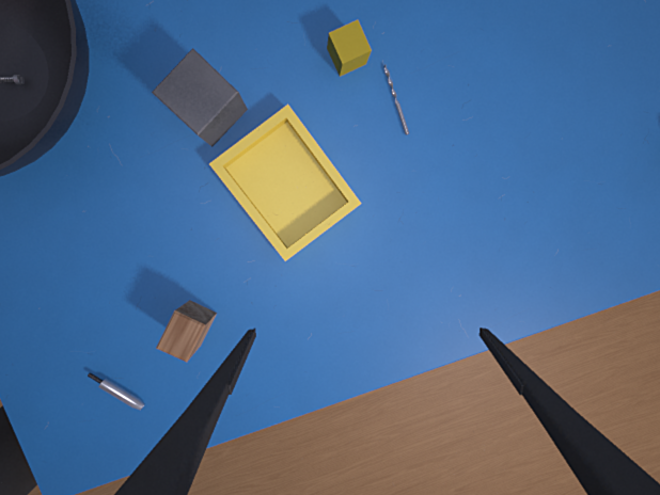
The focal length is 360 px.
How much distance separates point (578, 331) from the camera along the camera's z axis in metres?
1.234

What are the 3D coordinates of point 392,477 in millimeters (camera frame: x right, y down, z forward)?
(214, 788, 1229)

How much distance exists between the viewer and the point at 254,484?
3.930ft

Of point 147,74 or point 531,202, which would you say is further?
point 531,202

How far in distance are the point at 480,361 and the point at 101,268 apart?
1208 millimetres

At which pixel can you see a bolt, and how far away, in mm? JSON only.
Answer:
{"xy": [15, 79], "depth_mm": 284}

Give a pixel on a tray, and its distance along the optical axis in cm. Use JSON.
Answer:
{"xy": [285, 182], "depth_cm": 31.3}

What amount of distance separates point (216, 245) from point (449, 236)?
0.210 meters

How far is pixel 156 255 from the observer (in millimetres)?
313

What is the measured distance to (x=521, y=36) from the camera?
32.0 cm

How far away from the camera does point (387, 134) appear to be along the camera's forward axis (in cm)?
31.8

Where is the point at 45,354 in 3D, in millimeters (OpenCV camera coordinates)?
(-248, 93, 313)

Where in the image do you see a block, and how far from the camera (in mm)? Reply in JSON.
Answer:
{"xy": [186, 330], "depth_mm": 280}

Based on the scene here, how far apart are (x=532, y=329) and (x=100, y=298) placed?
0.395m

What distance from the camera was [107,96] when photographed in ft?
0.985

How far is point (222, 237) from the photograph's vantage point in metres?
0.316

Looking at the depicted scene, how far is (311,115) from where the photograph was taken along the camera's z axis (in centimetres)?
31.3

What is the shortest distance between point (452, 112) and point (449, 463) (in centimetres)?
129.9

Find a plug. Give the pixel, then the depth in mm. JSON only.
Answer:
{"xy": [119, 392], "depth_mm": 312}

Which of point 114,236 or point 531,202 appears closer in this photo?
point 114,236
